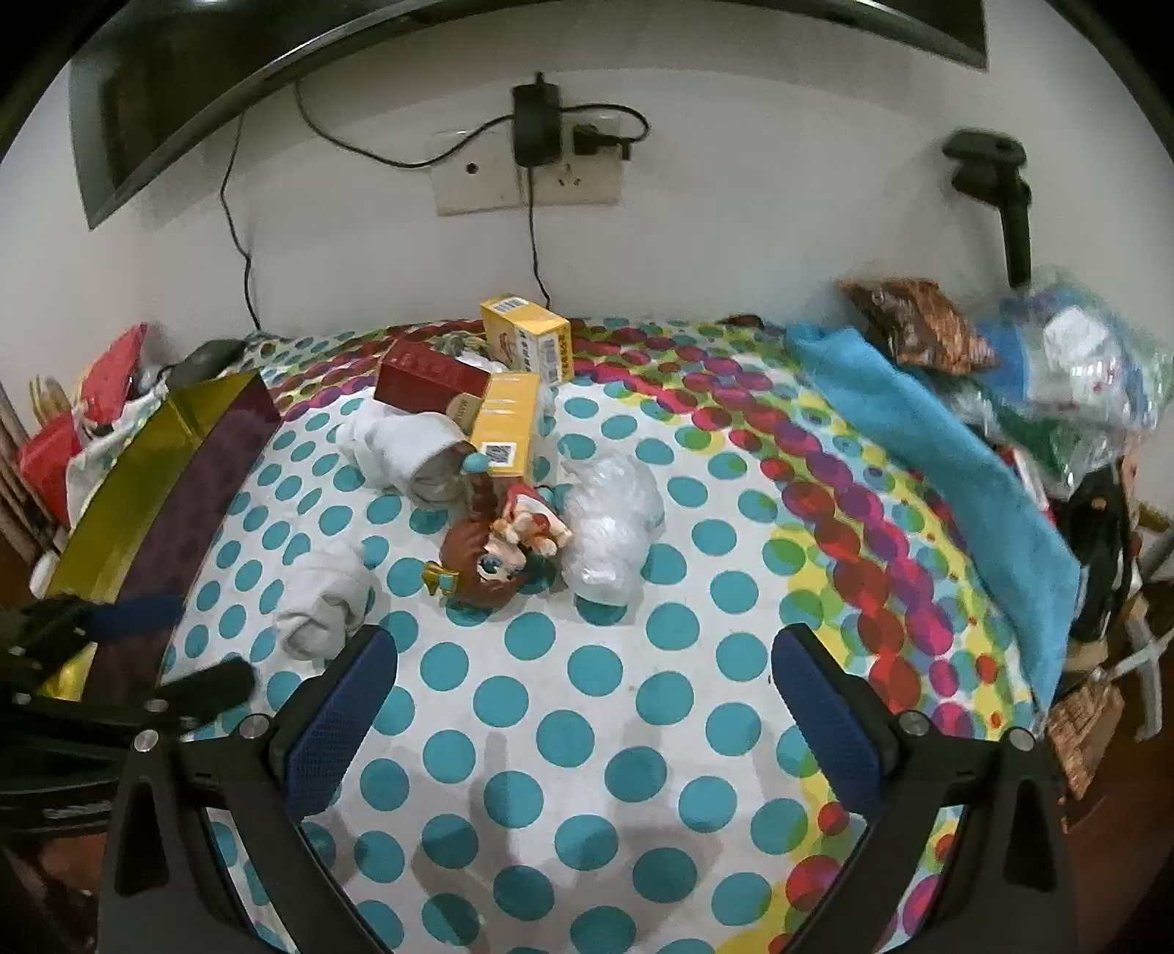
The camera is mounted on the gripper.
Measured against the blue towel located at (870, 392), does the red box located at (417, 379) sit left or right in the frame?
left

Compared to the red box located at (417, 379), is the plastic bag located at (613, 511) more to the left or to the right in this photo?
right

